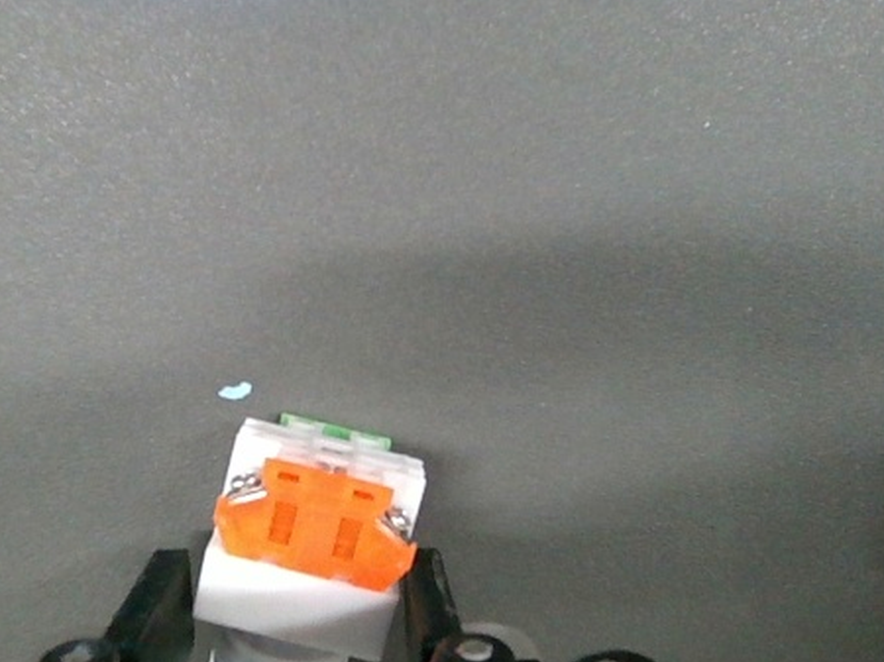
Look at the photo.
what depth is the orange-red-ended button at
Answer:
The orange-red-ended button has a depth from the camera of 13.8 cm.
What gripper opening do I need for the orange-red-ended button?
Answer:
The orange-red-ended button is approximately 1.9 cm in width.
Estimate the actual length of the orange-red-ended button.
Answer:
At its longest, the orange-red-ended button measures roughly 3.6 cm.
